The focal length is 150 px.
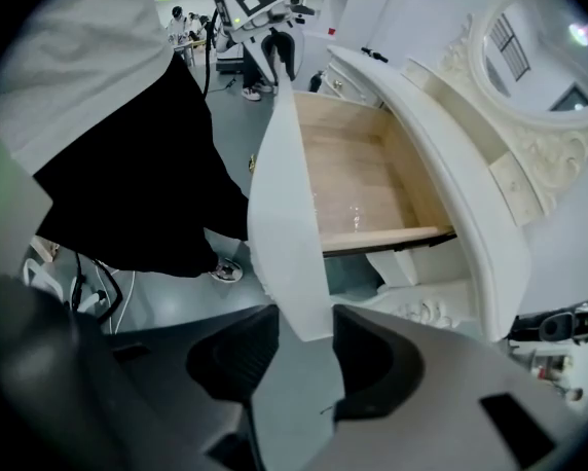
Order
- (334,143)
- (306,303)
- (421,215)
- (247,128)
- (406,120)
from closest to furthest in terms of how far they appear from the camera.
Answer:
(306,303), (406,120), (421,215), (334,143), (247,128)

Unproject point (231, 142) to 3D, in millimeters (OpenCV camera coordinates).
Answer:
(-521, -752, 1117)

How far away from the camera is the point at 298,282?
97 mm

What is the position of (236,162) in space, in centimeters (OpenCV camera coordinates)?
(-42.7, -52.8, 105.3)

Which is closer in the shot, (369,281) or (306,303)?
(306,303)

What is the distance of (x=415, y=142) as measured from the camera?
6.80 inches

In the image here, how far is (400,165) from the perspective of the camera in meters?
0.294

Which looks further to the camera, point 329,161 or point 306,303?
point 329,161

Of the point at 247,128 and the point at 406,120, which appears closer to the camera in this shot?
the point at 406,120

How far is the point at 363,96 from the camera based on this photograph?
0.295m

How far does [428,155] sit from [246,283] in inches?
33.60

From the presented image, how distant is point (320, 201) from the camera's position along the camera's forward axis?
25.3cm

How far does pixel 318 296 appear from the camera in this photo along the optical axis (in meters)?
0.096

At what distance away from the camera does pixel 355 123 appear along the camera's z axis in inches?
12.03

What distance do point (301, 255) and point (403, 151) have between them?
36.3cm

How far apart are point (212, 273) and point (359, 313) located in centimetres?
79.0

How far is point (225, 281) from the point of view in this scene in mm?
748

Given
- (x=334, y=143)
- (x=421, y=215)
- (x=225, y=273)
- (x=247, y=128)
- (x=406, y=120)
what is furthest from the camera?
(x=247, y=128)

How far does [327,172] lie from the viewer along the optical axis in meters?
0.274

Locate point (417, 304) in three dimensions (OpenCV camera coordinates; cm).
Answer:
(21.7, 12.7, 21.6)

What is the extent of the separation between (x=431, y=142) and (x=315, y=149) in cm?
21.1

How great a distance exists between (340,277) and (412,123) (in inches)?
29.16

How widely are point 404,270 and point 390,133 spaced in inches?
13.13
